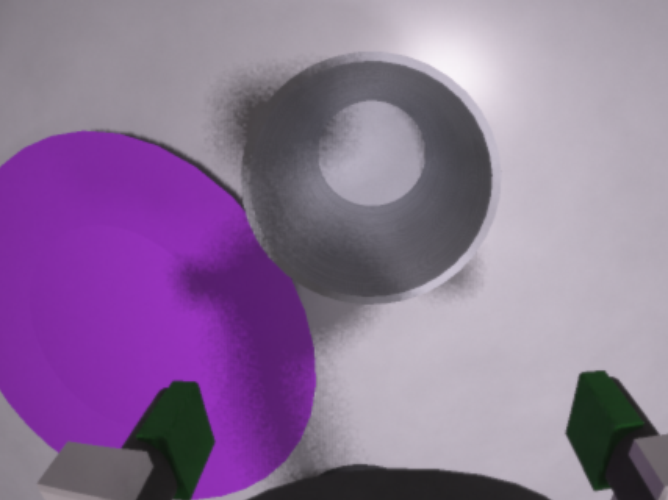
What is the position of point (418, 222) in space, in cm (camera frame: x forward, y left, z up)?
(18.8, -3.6, 1.2)

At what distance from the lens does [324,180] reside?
221 mm

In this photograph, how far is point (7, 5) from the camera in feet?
0.66

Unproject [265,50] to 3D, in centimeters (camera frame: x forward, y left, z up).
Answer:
(20.7, 3.6, 9.9)

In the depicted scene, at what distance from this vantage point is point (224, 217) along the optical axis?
218 mm

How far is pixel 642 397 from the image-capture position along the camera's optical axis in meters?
0.26

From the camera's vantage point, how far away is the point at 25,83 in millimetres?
218

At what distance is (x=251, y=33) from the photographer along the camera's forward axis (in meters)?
0.20

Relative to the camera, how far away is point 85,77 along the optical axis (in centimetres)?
21.6

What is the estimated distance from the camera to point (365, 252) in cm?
18.1

